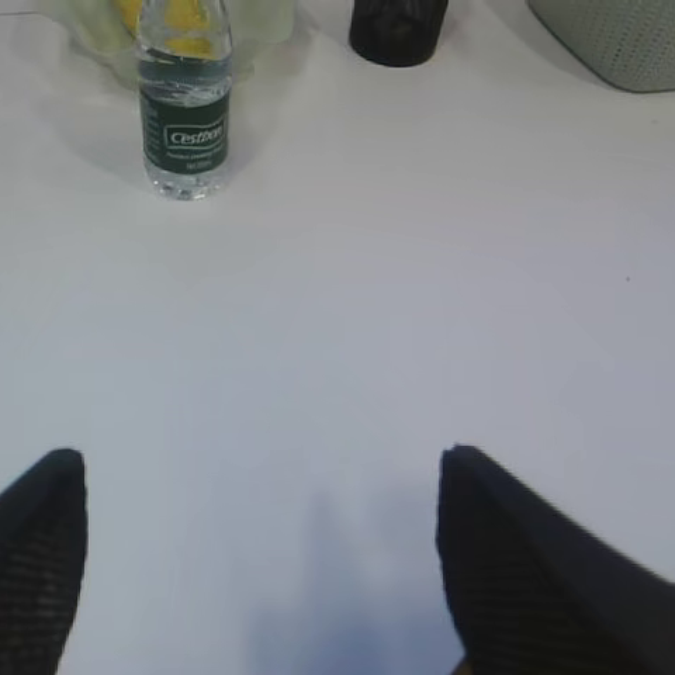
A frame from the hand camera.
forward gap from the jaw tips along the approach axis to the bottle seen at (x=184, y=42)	32.9 cm
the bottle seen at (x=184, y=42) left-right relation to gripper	left
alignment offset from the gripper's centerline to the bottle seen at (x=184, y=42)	4.2 cm to the left, 7.5 cm up
